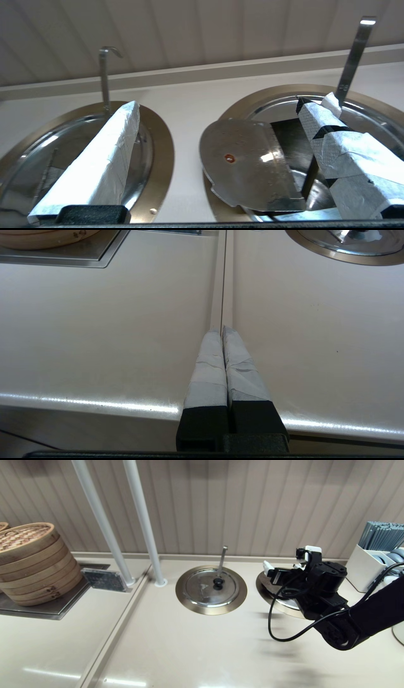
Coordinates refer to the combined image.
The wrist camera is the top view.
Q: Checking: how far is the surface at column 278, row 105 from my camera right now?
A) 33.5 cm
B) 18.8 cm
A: A
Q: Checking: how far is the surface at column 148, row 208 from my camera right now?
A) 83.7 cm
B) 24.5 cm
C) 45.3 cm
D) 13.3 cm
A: B
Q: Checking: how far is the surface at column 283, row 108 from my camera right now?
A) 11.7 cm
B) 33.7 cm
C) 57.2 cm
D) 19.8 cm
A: B
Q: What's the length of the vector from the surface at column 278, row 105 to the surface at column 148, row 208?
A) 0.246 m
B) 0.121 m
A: A
